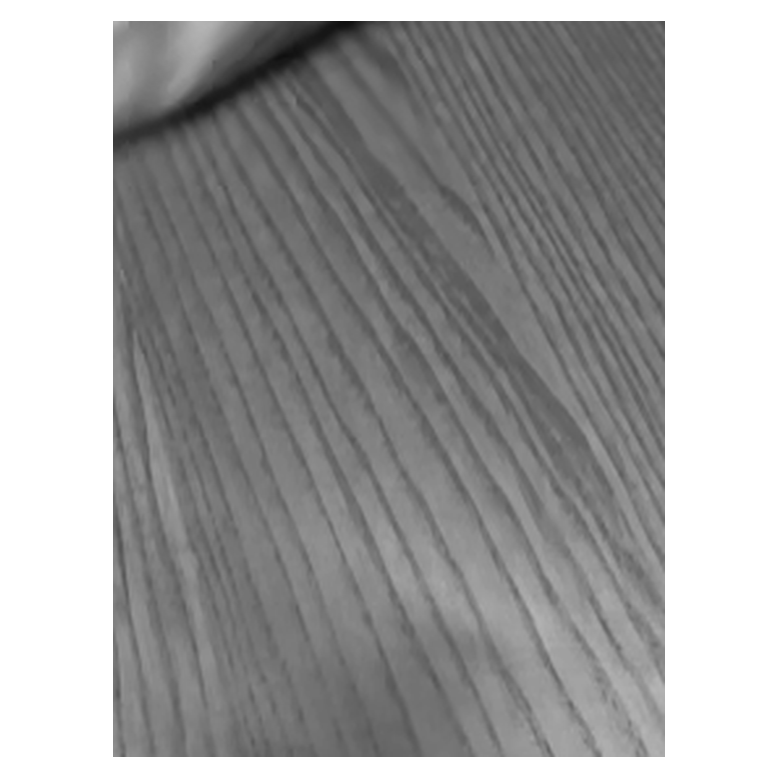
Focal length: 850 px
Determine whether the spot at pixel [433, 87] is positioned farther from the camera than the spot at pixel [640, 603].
yep

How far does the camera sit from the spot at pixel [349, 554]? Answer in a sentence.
Relative to the camera, the spot at pixel [349, 554] sits at a depth of 24.1 centimeters.

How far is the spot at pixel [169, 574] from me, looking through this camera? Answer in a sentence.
Measured from the camera, the spot at pixel [169, 574] is 24.8 centimeters away.

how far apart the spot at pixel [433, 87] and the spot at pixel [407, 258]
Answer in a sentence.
The Euclidean distance from the spot at pixel [433, 87] to the spot at pixel [407, 258] measures 7.0 centimeters.

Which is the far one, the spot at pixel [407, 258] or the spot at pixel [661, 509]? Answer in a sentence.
Comparing the spot at pixel [661, 509] and the spot at pixel [407, 258], the more distant object is the spot at pixel [407, 258].

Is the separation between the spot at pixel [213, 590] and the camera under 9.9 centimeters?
nope

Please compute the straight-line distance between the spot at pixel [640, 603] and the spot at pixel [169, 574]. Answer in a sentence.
From the spot at pixel [640, 603] to the spot at pixel [169, 574] it is 13.5 centimeters.

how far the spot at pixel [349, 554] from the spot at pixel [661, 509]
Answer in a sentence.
The spot at pixel [661, 509] lies at a distance from the spot at pixel [349, 554] of about 8.6 centimeters.

